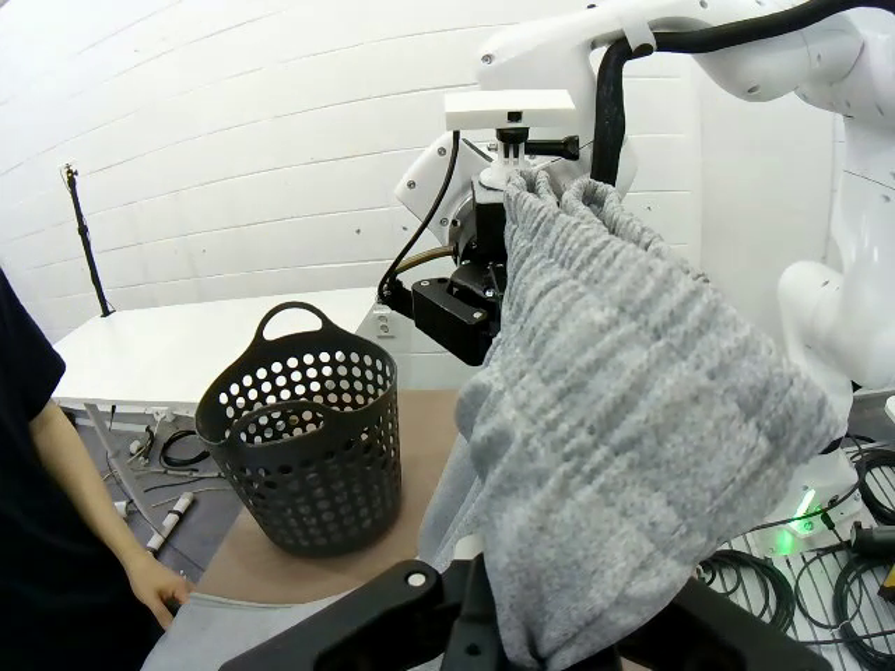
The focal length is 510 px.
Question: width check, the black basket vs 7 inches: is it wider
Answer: yes

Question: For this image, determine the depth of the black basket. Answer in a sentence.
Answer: The camera sees the black basket at a depth of 24.7 inches.

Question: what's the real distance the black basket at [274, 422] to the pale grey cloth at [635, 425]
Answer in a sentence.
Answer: The vector from the black basket at [274, 422] to the pale grey cloth at [635, 425] has a length of 24.0 inches.

